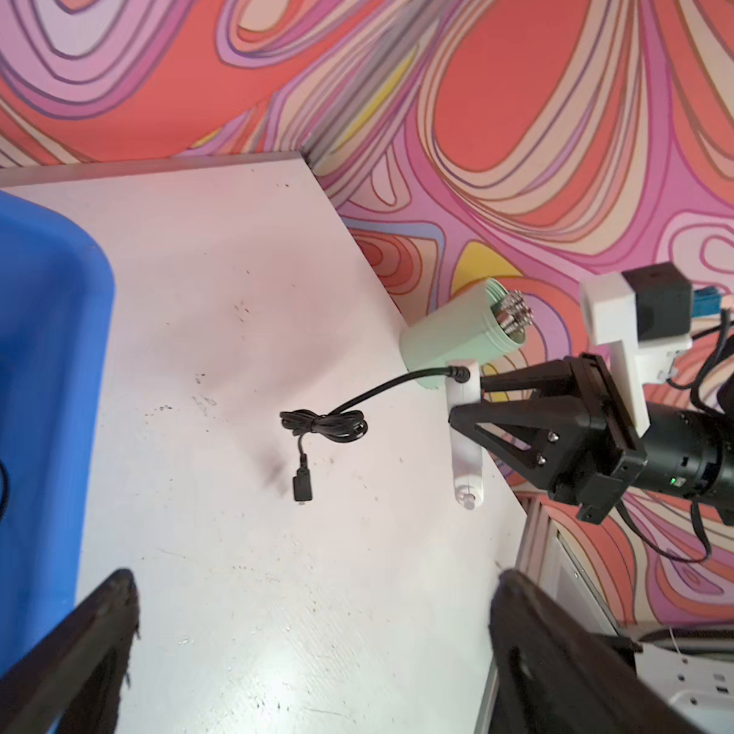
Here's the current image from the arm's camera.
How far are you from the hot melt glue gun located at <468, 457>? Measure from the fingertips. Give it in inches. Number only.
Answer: 9.6
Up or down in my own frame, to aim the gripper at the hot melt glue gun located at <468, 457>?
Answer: down
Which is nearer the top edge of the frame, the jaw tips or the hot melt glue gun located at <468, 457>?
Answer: the hot melt glue gun located at <468, 457>
